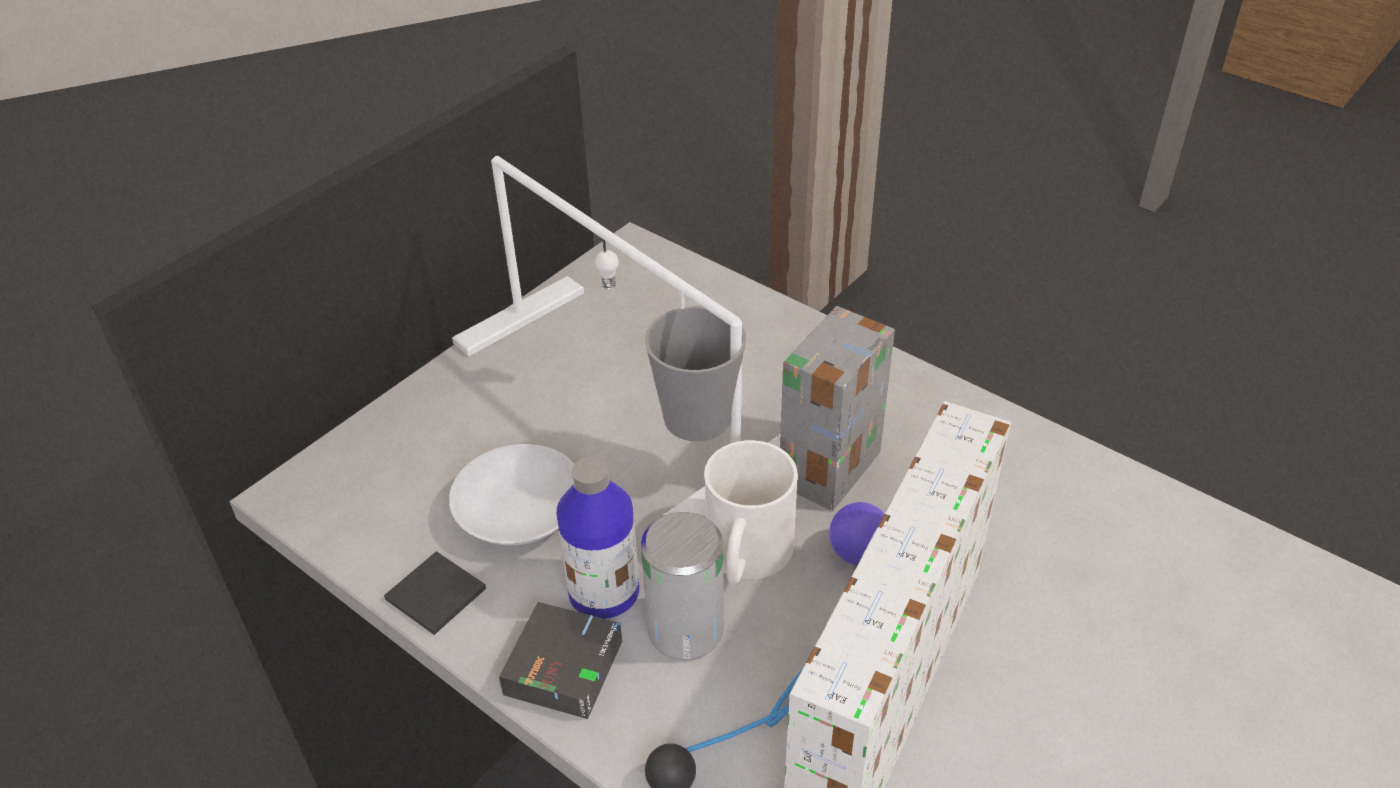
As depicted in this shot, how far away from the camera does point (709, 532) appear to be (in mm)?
988

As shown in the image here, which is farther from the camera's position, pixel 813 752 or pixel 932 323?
pixel 932 323

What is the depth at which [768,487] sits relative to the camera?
113.1 centimetres

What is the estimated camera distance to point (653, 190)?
3.21 m

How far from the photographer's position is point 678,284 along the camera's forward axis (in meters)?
1.08

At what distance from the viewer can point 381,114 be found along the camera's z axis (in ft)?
11.54

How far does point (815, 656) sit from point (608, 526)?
0.25 meters

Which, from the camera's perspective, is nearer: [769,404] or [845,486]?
[845,486]

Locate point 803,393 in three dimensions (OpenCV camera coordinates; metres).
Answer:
(0.092, 0.000, 1.088)

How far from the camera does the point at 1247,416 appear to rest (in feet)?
8.39

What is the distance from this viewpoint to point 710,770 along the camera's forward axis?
3.177 feet

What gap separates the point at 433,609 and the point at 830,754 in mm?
419

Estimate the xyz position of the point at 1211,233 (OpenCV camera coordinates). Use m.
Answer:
(1.263, -0.396, 3.028)

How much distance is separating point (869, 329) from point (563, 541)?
334 mm

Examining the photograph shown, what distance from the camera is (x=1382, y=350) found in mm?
2701

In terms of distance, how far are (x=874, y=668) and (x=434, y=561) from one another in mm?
477

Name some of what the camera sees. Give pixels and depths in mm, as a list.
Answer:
- ball (854, 530): 1080 mm
- bulb (607, 268): 1158 mm
